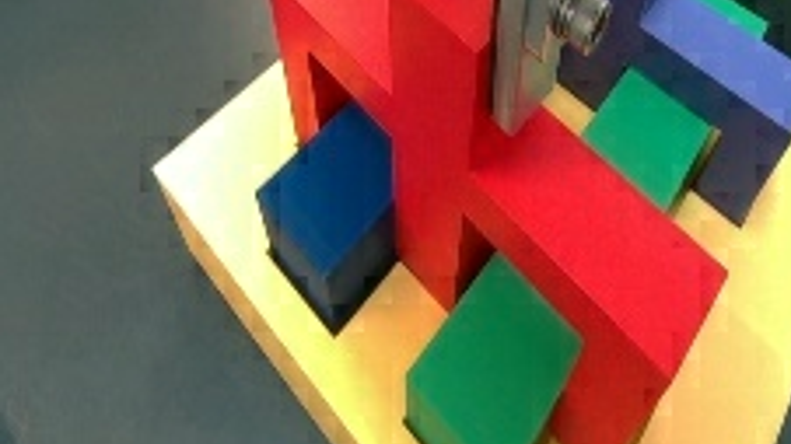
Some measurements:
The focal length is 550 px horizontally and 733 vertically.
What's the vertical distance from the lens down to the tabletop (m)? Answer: 0.238 m
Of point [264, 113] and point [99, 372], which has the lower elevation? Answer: point [99, 372]
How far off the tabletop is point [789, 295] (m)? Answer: 0.054 m
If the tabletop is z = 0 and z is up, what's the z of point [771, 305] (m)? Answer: 0.054 m
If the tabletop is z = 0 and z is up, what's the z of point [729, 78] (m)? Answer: 0.096 m
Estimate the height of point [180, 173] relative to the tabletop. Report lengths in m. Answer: 0.054 m
